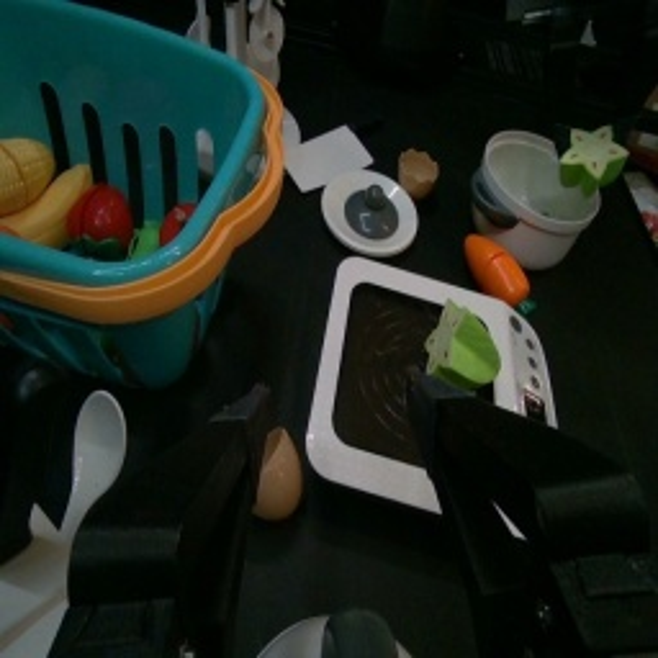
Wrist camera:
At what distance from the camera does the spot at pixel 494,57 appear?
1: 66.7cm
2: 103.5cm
1: 66.7cm
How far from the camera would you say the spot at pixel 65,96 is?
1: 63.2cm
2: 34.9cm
2: 34.9cm
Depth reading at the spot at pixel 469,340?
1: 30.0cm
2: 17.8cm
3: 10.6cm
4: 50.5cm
1: 30.0cm
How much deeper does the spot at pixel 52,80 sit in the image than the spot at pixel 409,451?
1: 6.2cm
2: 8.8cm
1: 6.2cm
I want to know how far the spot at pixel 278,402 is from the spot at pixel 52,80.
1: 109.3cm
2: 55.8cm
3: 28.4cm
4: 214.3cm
3: 28.4cm
